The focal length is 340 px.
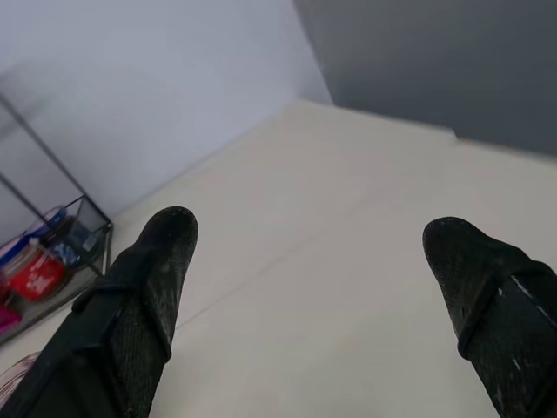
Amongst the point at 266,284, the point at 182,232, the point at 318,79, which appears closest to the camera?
the point at 182,232

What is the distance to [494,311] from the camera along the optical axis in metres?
0.07

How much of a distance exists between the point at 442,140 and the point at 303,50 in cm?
42.3

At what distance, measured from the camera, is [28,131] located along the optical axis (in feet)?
1.78

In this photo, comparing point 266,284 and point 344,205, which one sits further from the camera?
point 344,205

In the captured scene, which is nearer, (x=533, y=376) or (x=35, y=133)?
(x=533, y=376)

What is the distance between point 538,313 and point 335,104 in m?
0.71

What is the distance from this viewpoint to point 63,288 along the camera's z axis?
47.7 centimetres

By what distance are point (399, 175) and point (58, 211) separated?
45.4cm

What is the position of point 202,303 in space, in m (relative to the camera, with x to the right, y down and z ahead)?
(-0.065, 0.085, 0.307)

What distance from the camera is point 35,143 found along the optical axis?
552 millimetres

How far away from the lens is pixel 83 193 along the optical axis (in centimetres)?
60.2

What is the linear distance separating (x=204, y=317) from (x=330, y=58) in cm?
52.9

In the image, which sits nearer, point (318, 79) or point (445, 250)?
point (445, 250)

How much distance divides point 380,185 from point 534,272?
0.27 metres

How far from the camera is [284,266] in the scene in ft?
0.98

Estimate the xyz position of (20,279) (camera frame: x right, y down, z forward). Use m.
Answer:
(-0.335, 0.094, 0.444)

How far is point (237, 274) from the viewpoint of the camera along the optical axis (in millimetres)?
320

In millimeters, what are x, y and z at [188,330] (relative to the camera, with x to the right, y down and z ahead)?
(-72, 102, 285)

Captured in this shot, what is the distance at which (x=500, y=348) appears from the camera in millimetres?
69

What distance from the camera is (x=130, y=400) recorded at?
0.212ft

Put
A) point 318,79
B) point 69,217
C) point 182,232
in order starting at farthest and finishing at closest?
1. point 318,79
2. point 69,217
3. point 182,232

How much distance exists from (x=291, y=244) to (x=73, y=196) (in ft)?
1.54
